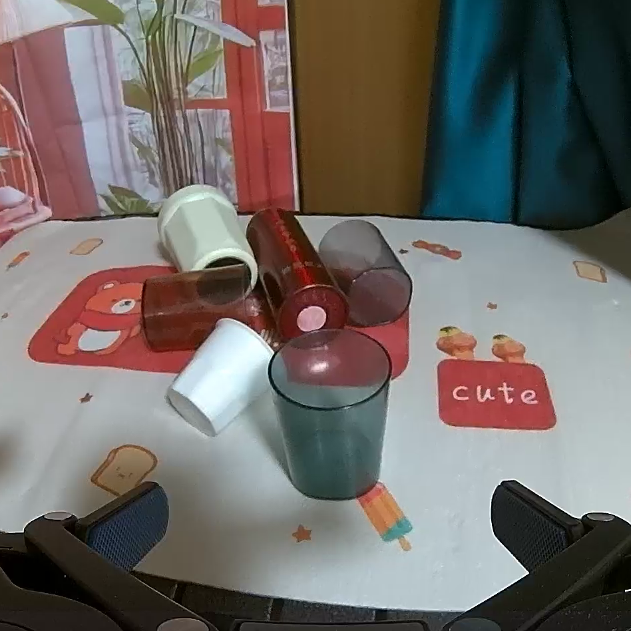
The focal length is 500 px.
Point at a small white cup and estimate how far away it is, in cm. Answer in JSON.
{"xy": [225, 375], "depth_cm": 33.4}
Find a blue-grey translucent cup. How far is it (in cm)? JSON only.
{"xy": [329, 379], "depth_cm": 27.9}
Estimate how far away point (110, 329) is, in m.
0.458
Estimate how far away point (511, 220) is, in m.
0.635
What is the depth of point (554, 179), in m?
0.554
